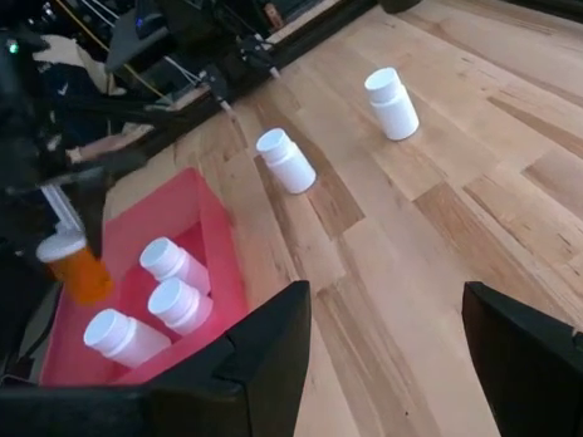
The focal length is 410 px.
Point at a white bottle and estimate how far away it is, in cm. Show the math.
Location: (278, 150)
Opposite edges: (264, 133), (308, 188)
Apparent span = √((308 - 264)² + (188 - 133)²) = 70 px
True span ≈ 7.9 cm
Distance from the camera = focal length × true span / apparent span = 410 × 7.9 / 70 = 46.3 cm
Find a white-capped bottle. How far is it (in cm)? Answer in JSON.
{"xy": [168, 263], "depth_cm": 39.8}
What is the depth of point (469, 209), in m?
0.361
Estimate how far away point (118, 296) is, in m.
0.513
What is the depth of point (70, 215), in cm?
37.2
